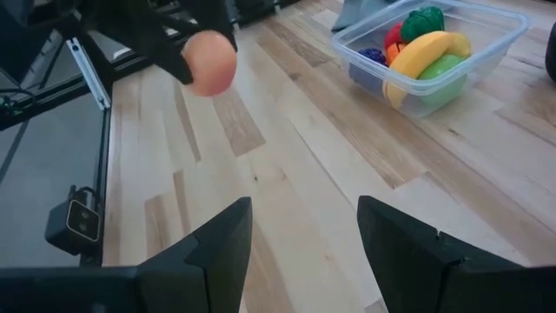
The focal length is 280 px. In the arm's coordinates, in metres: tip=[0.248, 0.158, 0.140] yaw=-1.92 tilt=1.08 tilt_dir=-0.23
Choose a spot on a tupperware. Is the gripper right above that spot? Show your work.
Tupperware: pixel (493, 26)
Spot straight below the gripper: (336, 307)
Gap right in the picture ≈ 0.227 m
Gap up in the picture ≈ 0.280 m
Picture right, in the arm's axes = (cos(yaw), sin(yaw)) = (cos(-1.92), sin(-1.92)) = (-0.342, -0.940)
Picture up, in the arm's axes = (-sin(yaw), cos(yaw)) = (0.940, -0.342)
Move = gap right × picture right + gap up × picture up = 0.227 × (-0.342, -0.940) + 0.280 × (0.940, -0.342) = (0.186, -0.309) m
Goal = tip + move = (0.248, 0.158) + (0.186, -0.309) = (0.434, -0.151) m
Length of the move = √(0.186² + (-0.309)²) = 0.361 m
Lined up (within 0.02 m)? 0.361 ≥ 0.02, so no
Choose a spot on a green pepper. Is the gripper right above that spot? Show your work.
Green pepper: pixel (423, 22)
Spot straight below the gripper: (336, 307)
Gap right in the picture ≈ 0.146 m
Gap up in the picture ≈ 0.285 m
Picture right, in the arm's axes = (cos(yaw), sin(yaw)) = (cos(-1.92), sin(-1.92)) = (-0.342, -0.940)
Picture up, in the arm's axes = (-sin(yaw), cos(yaw)) = (0.940, -0.342)
Move = gap right × picture right + gap up × picture up = 0.146 × (-0.342, -0.940) + 0.285 × (0.940, -0.342) = (0.218, -0.235) m
Goal = tip + move = (0.248, 0.158) + (0.218, -0.235) = (0.466, -0.077) m
Length of the move = √(0.218² + (-0.235)²) = 0.321 m
Lined up (within 0.02 m)? 0.321 ≥ 0.02, so no
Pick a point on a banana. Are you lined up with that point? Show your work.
Banana: pixel (439, 43)
Spot straight below the gripper: (336, 307)
Gap right in the picture ≈ 0.153 m
Gap up in the picture ≈ 0.247 m
Picture right, in the arm's axes = (cos(yaw), sin(yaw)) = (cos(-1.92), sin(-1.92)) = (-0.342, -0.940)
Picture up, in the arm's axes = (-sin(yaw), cos(yaw)) = (0.940, -0.342)
Move = gap right × picture right + gap up × picture up = 0.153 × (-0.342, -0.940) + 0.247 × (0.940, -0.342) = (0.180, -0.228) m
Goal = tip + move = (0.248, 0.158) + (0.180, -0.228) = (0.428, -0.070) m
Length of the move = √(0.180² + (-0.228)²) = 0.290 m
Lined up (within 0.02 m)? 0.290 ≥ 0.02, so no
